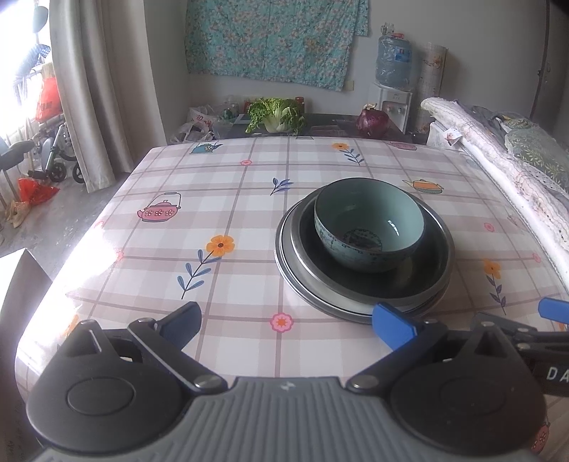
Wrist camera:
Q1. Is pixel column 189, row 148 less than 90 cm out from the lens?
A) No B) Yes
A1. B)

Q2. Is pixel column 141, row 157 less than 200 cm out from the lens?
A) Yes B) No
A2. A)

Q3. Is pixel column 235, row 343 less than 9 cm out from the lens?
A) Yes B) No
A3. B)

